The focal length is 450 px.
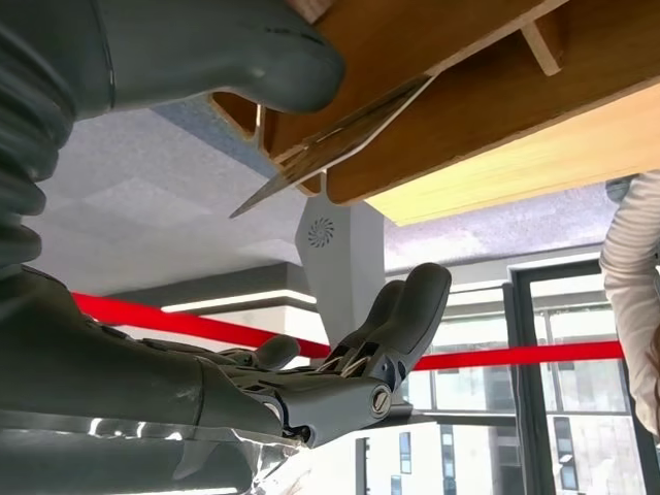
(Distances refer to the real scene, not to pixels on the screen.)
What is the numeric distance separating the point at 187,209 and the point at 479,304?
8.227ft

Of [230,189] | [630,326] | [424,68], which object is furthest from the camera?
[230,189]

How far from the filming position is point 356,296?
119.2 cm

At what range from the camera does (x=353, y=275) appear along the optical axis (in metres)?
1.206

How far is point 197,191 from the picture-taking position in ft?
7.489

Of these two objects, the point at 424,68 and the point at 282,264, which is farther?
the point at 282,264

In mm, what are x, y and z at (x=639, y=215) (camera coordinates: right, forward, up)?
(459, 643, 48)

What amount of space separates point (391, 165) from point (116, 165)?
2.165 metres

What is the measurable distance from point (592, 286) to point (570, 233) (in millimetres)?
723

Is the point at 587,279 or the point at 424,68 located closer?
the point at 424,68

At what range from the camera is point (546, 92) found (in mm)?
128

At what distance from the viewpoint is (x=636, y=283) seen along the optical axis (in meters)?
0.682

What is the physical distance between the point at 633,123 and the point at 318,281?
0.953 m

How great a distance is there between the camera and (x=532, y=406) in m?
2.932

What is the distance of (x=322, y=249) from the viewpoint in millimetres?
1280

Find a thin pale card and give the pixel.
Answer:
(336, 144)

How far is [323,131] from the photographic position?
0.159 m

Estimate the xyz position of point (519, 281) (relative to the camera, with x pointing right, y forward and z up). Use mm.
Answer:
(1447, 3350, -256)

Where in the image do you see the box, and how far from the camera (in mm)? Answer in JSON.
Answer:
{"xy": [481, 94], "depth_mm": 143}
